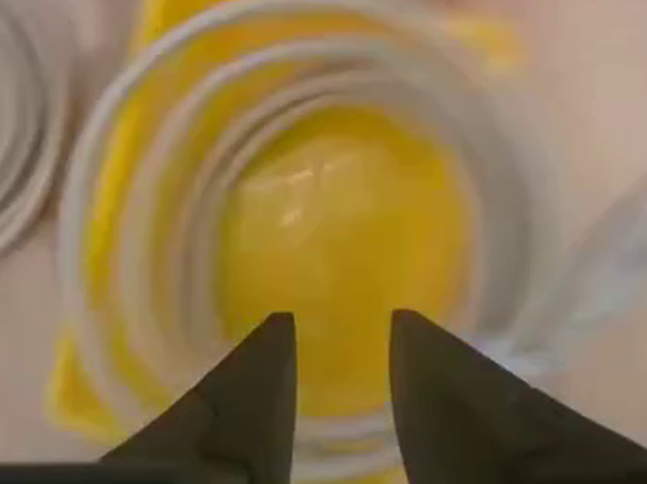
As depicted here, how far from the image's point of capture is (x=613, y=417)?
0.759ft

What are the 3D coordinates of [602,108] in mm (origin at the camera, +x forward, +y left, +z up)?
(231, -103, 50)

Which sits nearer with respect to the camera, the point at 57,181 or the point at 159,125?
the point at 159,125

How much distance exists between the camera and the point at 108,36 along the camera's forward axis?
250mm

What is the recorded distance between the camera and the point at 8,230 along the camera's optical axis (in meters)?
0.244

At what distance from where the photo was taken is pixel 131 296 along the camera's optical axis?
7.83 inches

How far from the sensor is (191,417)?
66mm

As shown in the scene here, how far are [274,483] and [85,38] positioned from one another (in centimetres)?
23.3

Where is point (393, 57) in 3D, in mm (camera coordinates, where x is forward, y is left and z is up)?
(190, -21, 57)

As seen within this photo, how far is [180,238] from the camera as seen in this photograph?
0.215 m

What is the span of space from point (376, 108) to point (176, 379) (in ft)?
0.368

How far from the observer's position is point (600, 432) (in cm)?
6.7

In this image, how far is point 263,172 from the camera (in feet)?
0.746

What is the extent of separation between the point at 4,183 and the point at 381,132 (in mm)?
154

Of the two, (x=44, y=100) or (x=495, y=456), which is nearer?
(x=495, y=456)

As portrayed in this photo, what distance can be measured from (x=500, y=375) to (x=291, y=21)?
0.142m

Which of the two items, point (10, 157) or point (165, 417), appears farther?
point (10, 157)
